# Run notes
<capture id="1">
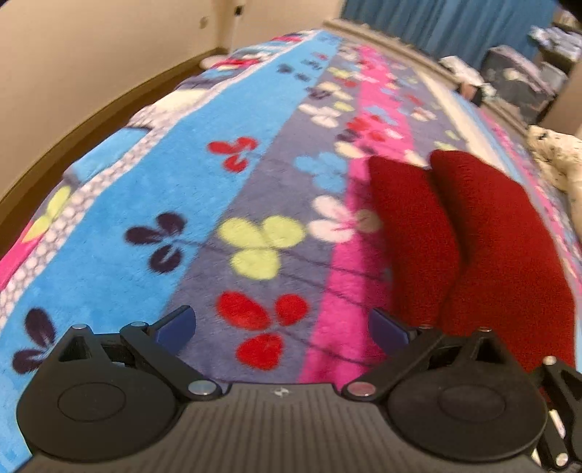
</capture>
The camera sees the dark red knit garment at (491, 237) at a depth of 16.7 centimetres.
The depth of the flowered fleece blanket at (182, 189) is 21.9 centimetres.
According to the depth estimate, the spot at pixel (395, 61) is 101.1 centimetres from the camera.
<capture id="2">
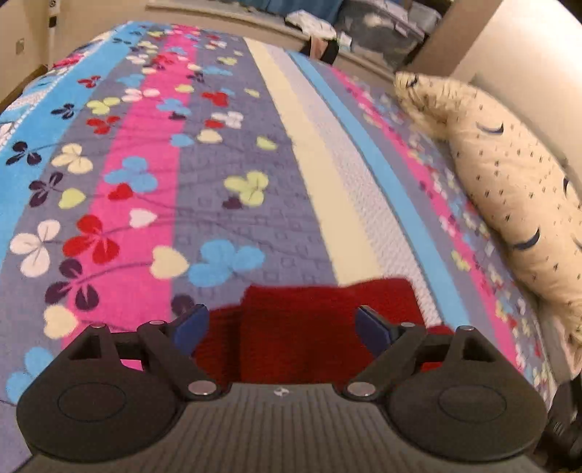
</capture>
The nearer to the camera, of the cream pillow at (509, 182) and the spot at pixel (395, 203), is the spot at pixel (395, 203).
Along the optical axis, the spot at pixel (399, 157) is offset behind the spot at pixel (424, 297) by 33.0 centimetres.
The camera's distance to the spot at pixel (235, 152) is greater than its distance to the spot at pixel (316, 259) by 6.2 centimetres.
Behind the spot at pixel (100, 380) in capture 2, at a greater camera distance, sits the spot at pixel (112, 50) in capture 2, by 44.0 centimetres.
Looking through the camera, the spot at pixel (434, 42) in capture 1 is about 157.8 centimetres away.
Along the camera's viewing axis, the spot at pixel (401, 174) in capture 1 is 25.6 centimetres out.
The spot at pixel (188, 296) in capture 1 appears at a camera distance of 16.8 centimetres.
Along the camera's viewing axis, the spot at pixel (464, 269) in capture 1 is 17.1 centimetres out.
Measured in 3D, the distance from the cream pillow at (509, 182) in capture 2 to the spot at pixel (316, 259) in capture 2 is 85.4 centimetres.
